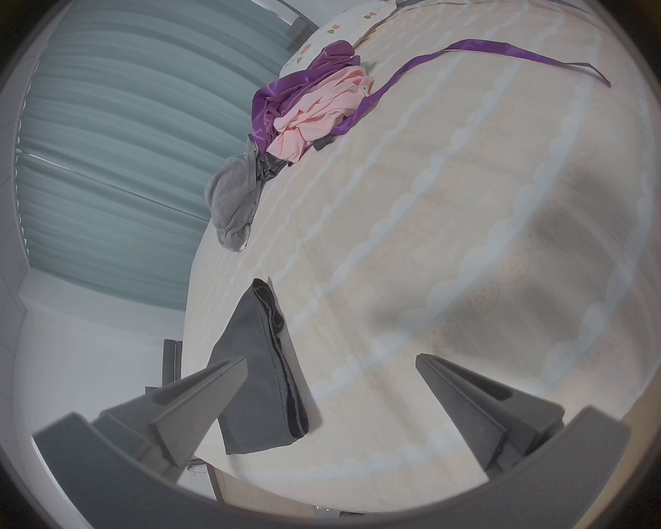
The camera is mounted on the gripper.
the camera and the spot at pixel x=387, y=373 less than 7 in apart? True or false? True
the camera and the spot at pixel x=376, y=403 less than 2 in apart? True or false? False
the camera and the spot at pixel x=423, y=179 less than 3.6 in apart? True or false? False
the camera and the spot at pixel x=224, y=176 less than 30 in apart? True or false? True
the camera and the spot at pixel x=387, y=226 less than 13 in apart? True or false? True
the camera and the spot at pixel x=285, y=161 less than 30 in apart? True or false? True
